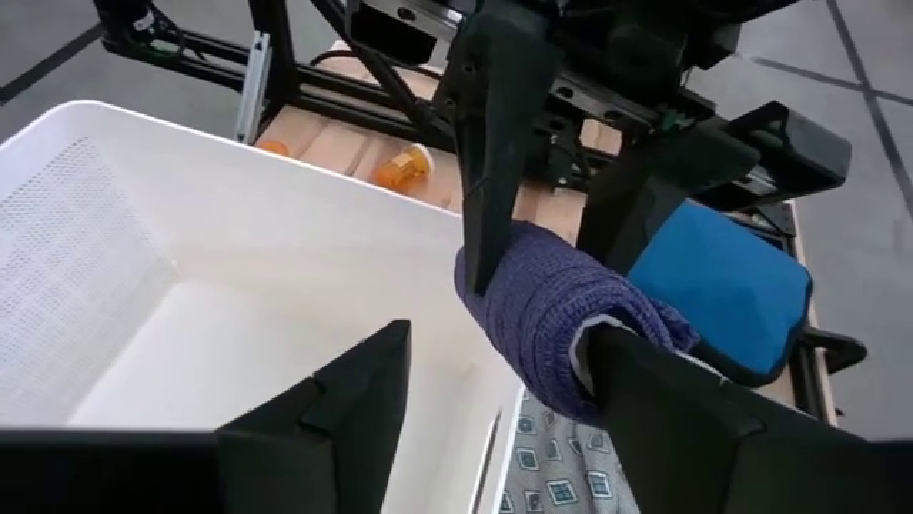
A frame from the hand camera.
how far the purple knitted fabric roll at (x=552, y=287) from gripper fingers
Roughly is fine.
2 cm.
